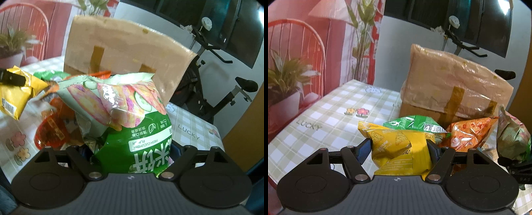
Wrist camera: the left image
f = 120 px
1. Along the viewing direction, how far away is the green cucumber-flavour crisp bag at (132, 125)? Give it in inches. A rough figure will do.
It's 3 inches away.
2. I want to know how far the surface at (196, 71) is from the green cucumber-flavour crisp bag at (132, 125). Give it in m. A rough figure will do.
Around 1.33 meters, point to point.
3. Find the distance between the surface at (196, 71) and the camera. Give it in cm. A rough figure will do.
Somewhere near 113 centimeters.
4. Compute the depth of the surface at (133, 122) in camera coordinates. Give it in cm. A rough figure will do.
9 centimeters or so.
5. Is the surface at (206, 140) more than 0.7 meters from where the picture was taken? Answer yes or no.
No.
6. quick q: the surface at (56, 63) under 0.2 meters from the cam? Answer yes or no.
No.
